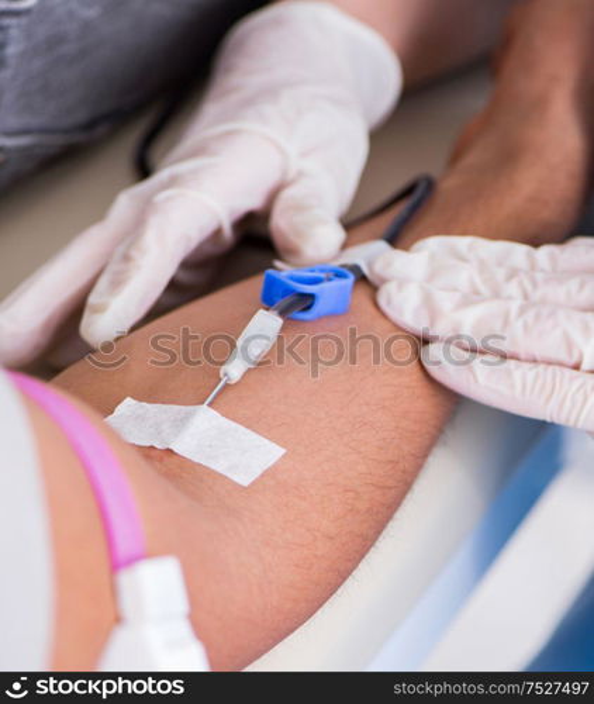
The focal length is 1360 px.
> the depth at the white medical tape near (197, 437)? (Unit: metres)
I'd say 0.494 metres.
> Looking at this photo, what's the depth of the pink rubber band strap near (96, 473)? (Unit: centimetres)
About 42.0 centimetres.
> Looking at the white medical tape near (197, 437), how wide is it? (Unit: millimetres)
I'd say 20 millimetres.
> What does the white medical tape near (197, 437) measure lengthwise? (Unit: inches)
Around 2.4 inches long.
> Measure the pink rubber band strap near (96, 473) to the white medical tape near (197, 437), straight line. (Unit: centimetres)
Roughly 7.9 centimetres.
